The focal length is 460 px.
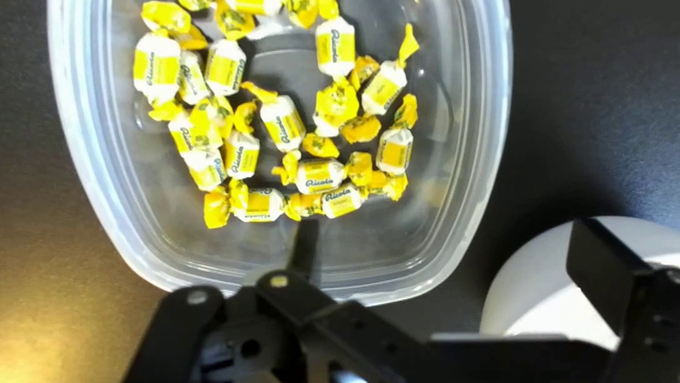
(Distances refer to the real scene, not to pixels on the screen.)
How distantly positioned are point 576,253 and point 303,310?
0.336 ft

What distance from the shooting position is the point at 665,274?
0.12m

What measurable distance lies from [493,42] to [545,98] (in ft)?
0.25

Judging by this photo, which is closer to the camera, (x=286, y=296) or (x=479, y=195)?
(x=286, y=296)

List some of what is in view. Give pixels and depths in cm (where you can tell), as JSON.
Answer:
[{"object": "clear plastic tub", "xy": [496, 68]}, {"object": "white bowl", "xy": [525, 269], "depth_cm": 21.7}]

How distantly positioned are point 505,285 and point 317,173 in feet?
0.36

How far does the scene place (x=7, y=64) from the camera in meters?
0.23

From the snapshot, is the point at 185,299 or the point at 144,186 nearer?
the point at 185,299

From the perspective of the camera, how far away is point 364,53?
0.21m

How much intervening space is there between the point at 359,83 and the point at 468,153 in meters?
0.06

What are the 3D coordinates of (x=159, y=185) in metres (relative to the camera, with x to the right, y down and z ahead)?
(-0.091, -0.003, 0.239)

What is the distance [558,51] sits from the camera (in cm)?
21.5

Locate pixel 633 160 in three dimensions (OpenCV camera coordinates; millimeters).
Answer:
(155, -17, 236)

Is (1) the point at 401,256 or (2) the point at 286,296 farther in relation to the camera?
(1) the point at 401,256

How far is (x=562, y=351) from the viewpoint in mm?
93

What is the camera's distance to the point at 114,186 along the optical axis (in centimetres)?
21.7

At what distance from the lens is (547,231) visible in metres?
0.24

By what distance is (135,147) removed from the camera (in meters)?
0.23
